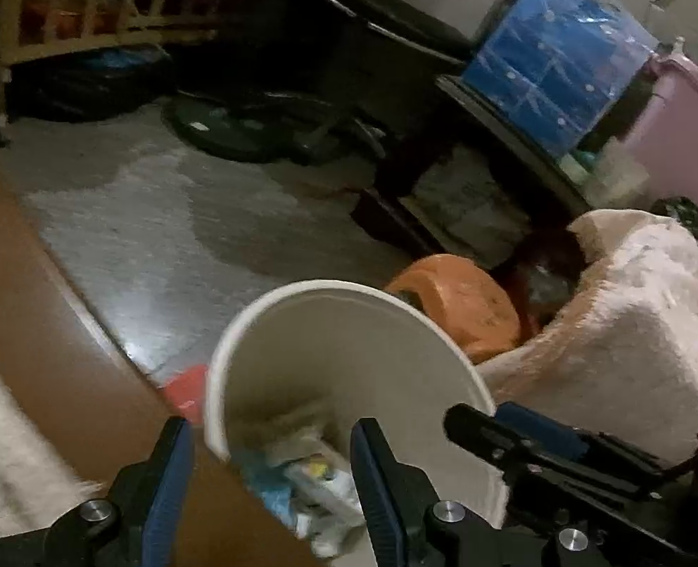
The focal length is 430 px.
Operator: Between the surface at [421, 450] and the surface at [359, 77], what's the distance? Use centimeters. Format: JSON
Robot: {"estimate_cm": 113.5}
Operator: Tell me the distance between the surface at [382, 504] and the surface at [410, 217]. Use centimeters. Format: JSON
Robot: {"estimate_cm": 97.1}
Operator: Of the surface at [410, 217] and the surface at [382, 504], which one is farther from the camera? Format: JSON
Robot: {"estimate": "surface at [410, 217]"}
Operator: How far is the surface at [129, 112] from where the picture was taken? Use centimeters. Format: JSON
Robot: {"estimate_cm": 97.5}
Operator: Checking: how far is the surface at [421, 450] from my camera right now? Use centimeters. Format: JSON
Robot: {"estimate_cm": 42.3}
